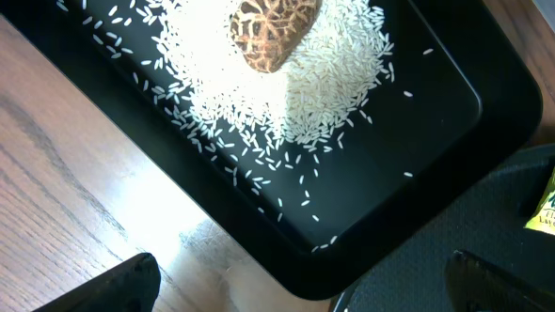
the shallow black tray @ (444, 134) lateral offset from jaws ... right by 0.099m
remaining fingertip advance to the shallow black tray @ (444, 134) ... 0.128m
